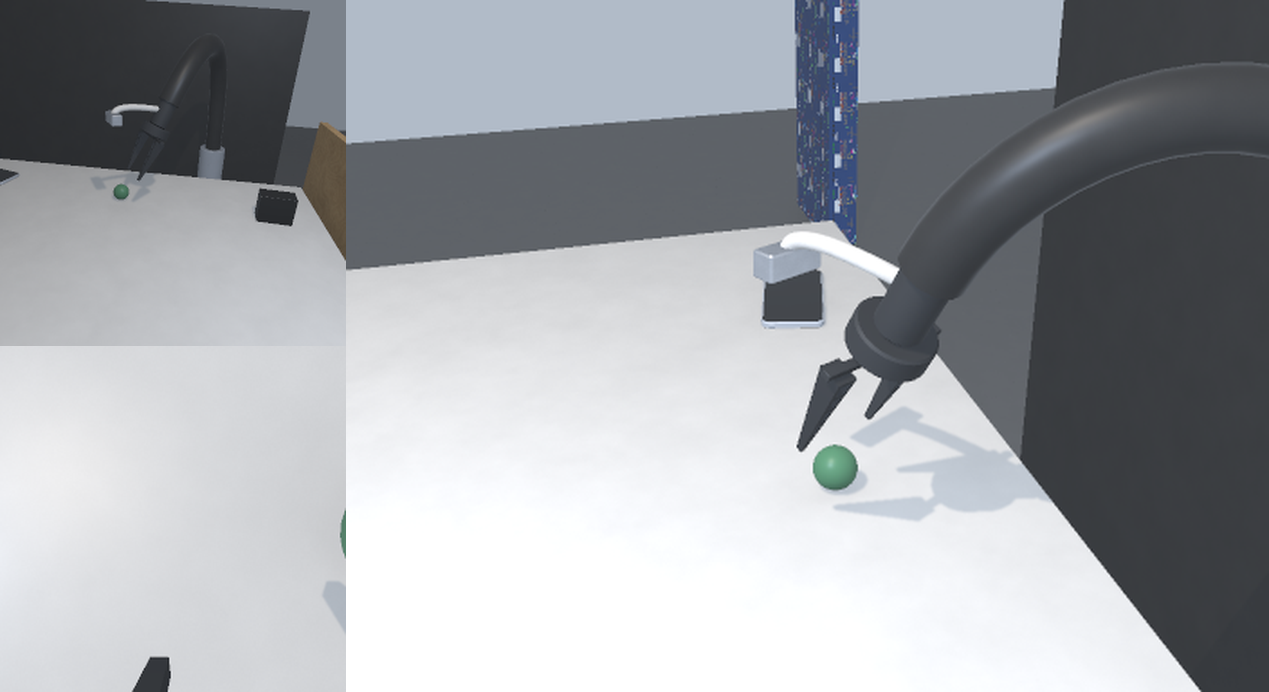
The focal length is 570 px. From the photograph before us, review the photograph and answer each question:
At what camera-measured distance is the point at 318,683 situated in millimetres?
206

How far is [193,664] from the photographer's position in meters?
0.22

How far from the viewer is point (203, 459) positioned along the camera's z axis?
0.682ft

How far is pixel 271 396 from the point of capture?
0.20 meters

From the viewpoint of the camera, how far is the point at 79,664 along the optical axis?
227 mm

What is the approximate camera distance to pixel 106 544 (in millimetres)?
220

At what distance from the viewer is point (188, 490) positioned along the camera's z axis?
210 millimetres

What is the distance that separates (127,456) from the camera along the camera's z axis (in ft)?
0.70

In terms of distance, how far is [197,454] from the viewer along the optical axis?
8.19 inches
